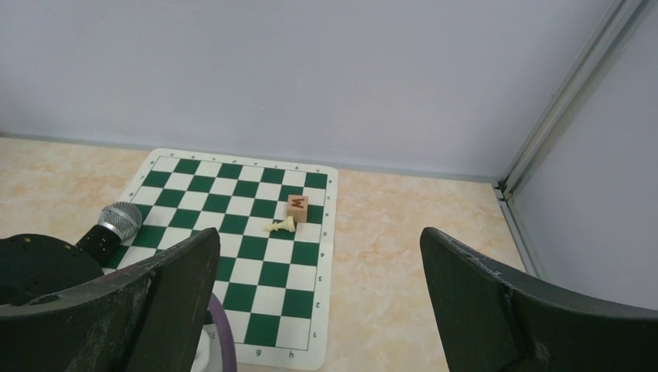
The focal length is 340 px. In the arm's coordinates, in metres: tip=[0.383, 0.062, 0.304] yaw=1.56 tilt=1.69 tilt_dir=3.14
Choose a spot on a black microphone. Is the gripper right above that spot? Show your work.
Black microphone: at (117, 226)
Going straight down, the gripper lands: below the image
Offset right in the image ≈ -0.253 m
Offset up in the image ≈ 0.189 m
Image right, in the arm's axes = (cos(yaw), sin(yaw)) = (cos(1.56), sin(1.56)) = (0.011, 1.000)
Image up, in the arm's axes = (-sin(yaw), cos(yaw)) = (-1.000, 0.011)
Move = offset right × image right + offset up × image up = -0.253 × (0.011, 1.000) + 0.189 × (-1.000, 0.011) = (-0.192, -0.251) m
New position = tip + move = (0.383, 0.062) + (-0.192, -0.251) = (0.191, -0.189) m
Length of the move = √((-0.192)² + (-0.251)²) = 0.316 m
Lined up (within 0.02 m)? 0.316 ≥ 0.02, so no
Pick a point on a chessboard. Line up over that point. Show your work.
Chessboard: at (195, 191)
Going straight down, the gripper lands: below the image
Offset right in the image ≈ -0.188 m
Offset up in the image ≈ 0.296 m
Image right, in the arm's axes = (cos(yaw), sin(yaw)) = (cos(1.56), sin(1.56)) = (0.011, 1.000)
Image up, in the arm's axes = (-sin(yaw), cos(yaw)) = (-1.000, 0.011)
Move = offset right × image right + offset up × image up = -0.188 × (0.011, 1.000) + 0.296 × (-1.000, 0.011) = (-0.298, -0.185) m
New position = tip + move = (0.383, 0.062) + (-0.298, -0.185) = (0.085, -0.123) m
Length of the move = √((-0.298)² + (-0.185)²) = 0.351 m
Already lined up (within 0.02 m)? 0.351 ≥ 0.02, so no
